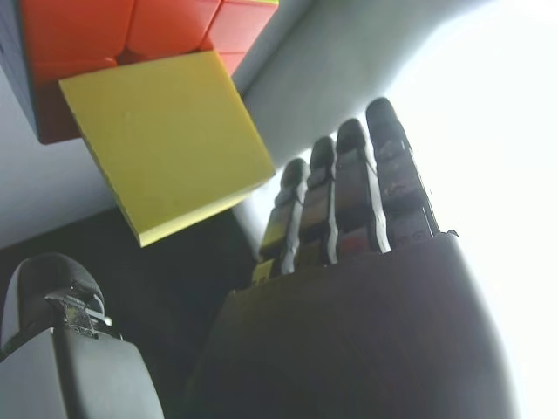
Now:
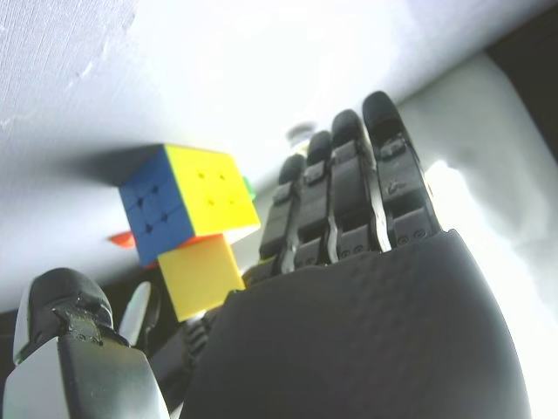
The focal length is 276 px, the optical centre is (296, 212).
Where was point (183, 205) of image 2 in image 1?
out of view
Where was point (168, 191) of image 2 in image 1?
out of view
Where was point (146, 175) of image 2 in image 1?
out of view
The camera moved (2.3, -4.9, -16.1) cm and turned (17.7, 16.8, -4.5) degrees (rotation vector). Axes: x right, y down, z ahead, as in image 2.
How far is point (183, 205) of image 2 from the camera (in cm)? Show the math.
In image 1: out of view, so can't triangulate
Estimated depth ≈ 20.2 cm
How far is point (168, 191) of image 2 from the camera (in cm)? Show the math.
In image 1: out of view, so can't triangulate
Estimated depth ≈ 20.8 cm
